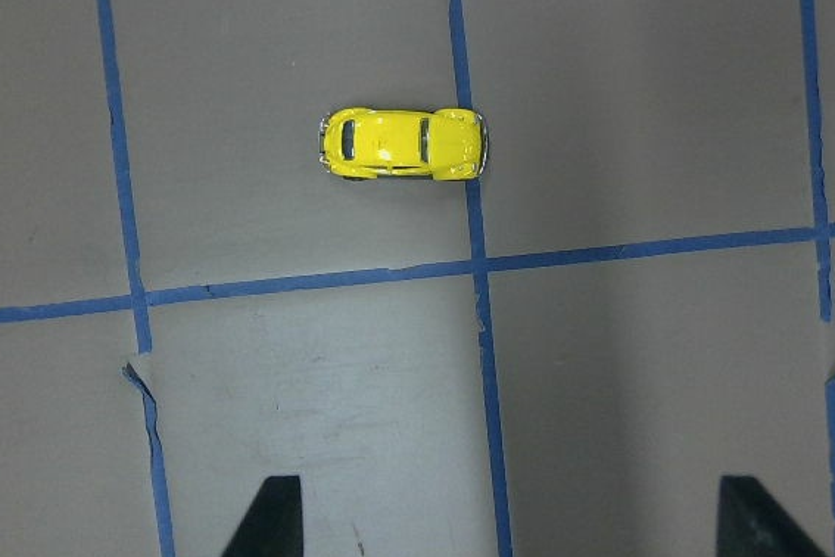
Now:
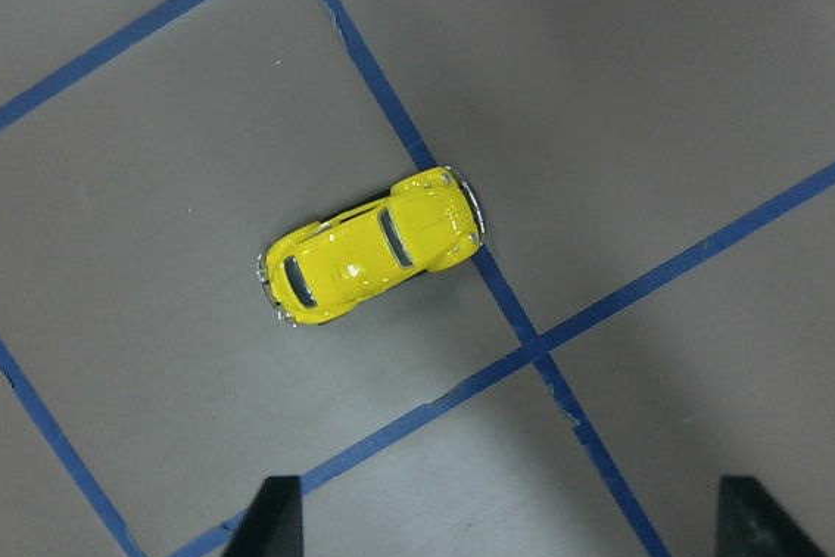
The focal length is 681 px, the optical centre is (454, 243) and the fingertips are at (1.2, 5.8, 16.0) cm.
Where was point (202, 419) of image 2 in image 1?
[230, 206]
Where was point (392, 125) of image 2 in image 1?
[454, 72]
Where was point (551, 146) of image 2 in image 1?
[552, 138]
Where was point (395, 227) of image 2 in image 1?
[428, 132]
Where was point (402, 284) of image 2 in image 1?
[412, 178]
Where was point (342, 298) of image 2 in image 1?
[372, 162]
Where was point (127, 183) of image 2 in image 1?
[261, 26]
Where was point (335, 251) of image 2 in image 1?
[382, 128]
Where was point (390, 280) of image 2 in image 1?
[409, 167]
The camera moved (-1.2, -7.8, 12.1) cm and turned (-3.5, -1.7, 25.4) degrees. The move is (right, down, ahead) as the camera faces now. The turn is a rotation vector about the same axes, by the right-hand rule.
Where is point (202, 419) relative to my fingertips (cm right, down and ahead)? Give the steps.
Match in image 1: (230, 206)
Lens distortion: small
With the camera's turn undone = (230, 206) rotated by (3.5, 1.7, -25.4) degrees = (248, 261)
Shift in y = 261 - 419 = -158 px
Pixels from centre = 261 - 243 = 18 px
Depth = (focal length · move down - pixels from centre · move ahead) / shift = (681 · (-7.8) - 18 · 12.1) / (-158) = (-5311.8 - 217.8) / (-158) = -5529.6 / (-158) = 35.0 cm
Right of the camera = (x - centre x) · depth / focal length = (202 - 454) · 35.0 / 681 = -13.0 cm
Down from the camera = (y - centre y) · depth / focal length = (419 - 243) · 35.0 / 681 = 9.0 cm
From the fingertips = (right, down, depth) - fingertips = (-13.0, 9.0, 35.0) - (1.2, 5.8, 16.0) = (-14.2, 3.2, 19.0) cm
Would closing now pinch that exact spot? no
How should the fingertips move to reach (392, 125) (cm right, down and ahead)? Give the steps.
Match in image 1: (454, 72)
Lens distortion: small
With the camera's turn undone = (454, 72) rotated by (3.5, 1.7, -25.4) degrees = (390, 41)
Shift in y = 41 - 125 = -84 px
Pixels from centre = 41 - 243 = -202 px
Depth = (focal length · move down - pixels from centre · move ahead) / shift = (681 · (-7.8) - (-202) · 12.1) / (-84) = (-5311.8 - (-2444.2)) / (-84) = -2867.6 / (-84) = 34.1 cm
Right of the camera = (x - centre x) · depth / focal length = (392 - 454) · 34.1 / 681 = -3.1 cm
Down from the camera = (y - centre y) · depth / focal length = (125 - 243) · 34.1 / 681 = -5.9 cm
From the fingertips = (right, down, depth) - fingertips = (-3.1, -5.9, 34.1) - (1.2, 5.8, 16.0) = (-4.3, -11.7, 18.1) cm
Would closing now pinch that exact spot? no
